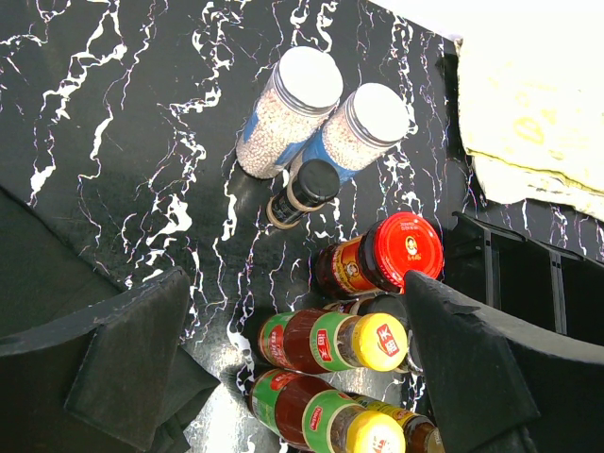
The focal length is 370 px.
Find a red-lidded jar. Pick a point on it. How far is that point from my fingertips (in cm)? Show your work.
Where the fingertips would meet: at (298, 277), depth: about 14.9 cm
Red-lidded jar: at (372, 263), depth: about 31.1 cm
Forward = object depth - fingertip depth = 31.1 - 14.9 = 16.2 cm
Right of the fingertips: about 6.0 cm
Down from the fingertips: about 0.9 cm
Total distance = sqrt(forward^2 + right^2 + down^2) = sqrt(16.2^2 + 6.0^2 + 0.9^2) = 17.3 cm
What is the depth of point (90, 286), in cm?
30.3
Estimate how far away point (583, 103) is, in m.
0.636
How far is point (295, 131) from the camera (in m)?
0.325
